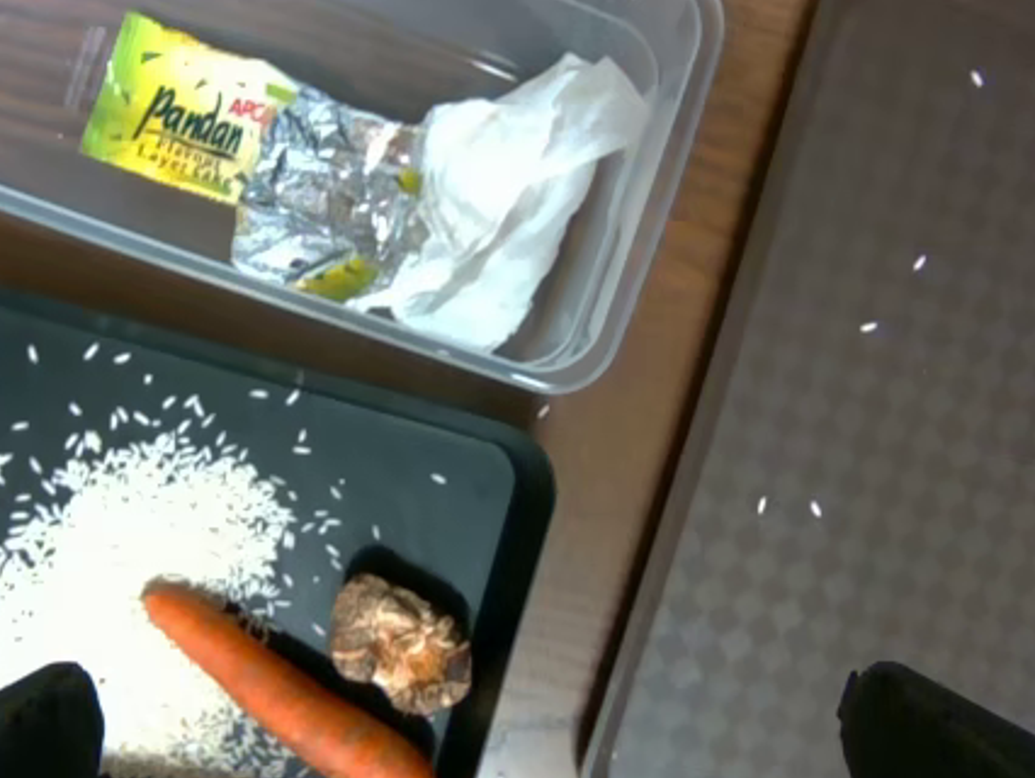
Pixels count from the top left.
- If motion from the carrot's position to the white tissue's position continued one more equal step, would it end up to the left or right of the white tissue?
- right
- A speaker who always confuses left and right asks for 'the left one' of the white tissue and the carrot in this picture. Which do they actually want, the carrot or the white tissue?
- the white tissue
